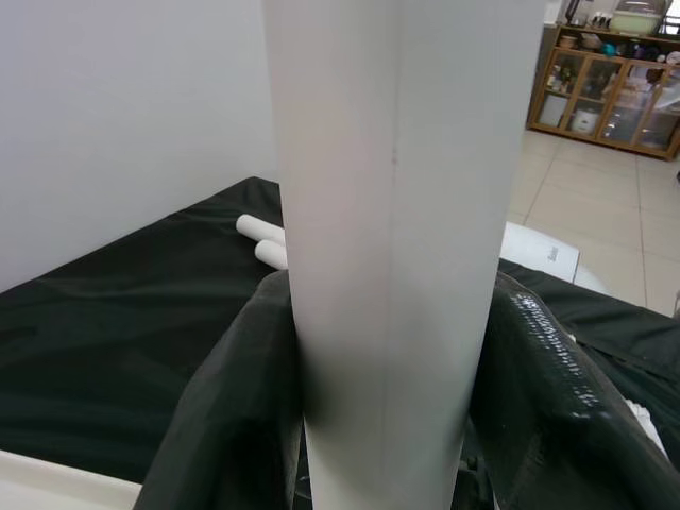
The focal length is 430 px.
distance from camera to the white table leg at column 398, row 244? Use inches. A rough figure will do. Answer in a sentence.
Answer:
Looking through the camera, the white table leg at column 398, row 244 is about 2 inches away.
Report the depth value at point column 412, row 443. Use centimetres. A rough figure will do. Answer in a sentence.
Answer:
From the lens, point column 412, row 443 is about 7 centimetres away.
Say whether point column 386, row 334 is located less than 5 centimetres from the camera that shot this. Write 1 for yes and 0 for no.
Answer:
0
